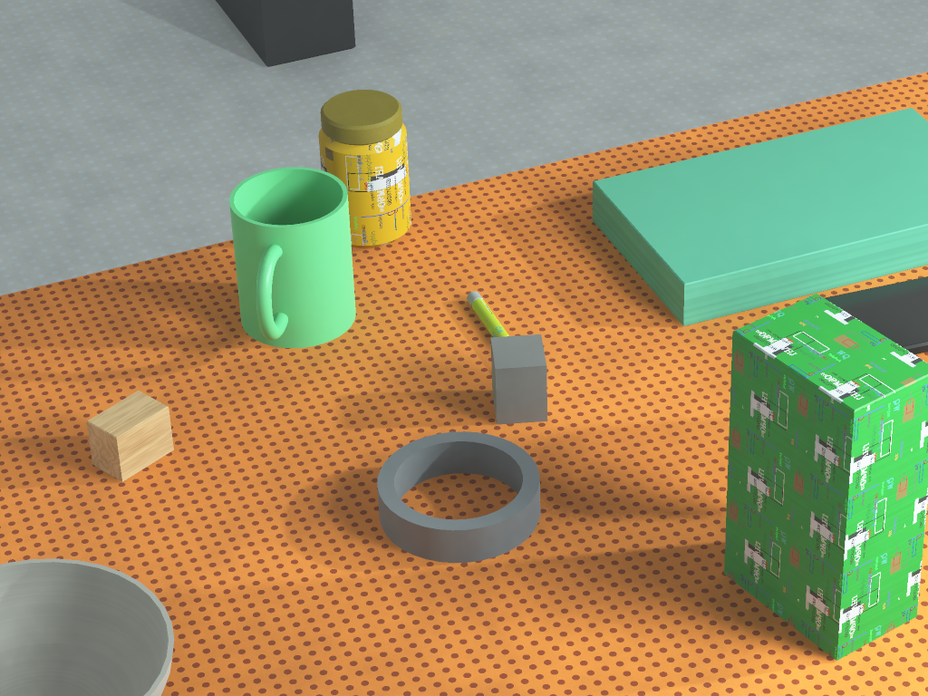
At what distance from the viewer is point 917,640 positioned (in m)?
1.349

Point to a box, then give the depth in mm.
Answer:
[826, 474], 1282 mm

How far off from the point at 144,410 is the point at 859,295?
1.571 feet

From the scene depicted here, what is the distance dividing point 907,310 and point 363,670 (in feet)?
1.566

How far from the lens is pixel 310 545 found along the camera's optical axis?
4.710 ft

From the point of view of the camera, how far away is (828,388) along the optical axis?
1.259m

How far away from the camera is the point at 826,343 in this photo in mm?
1293

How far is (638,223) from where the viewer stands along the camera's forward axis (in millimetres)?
1658

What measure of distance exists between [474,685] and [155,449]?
0.942 feet

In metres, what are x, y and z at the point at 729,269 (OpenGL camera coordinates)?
(0.174, 0.051, -1.606)

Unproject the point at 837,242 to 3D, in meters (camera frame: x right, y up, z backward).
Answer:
(0.248, 0.070, -1.630)

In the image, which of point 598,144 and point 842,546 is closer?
point 842,546

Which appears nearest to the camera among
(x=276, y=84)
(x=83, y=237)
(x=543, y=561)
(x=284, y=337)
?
(x=543, y=561)

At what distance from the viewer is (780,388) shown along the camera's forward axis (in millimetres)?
1289

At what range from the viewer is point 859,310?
160.7 cm

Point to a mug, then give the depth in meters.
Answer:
(293, 260), 1.568 meters

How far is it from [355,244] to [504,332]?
0.155 meters

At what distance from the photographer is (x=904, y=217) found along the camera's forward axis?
1.653 m
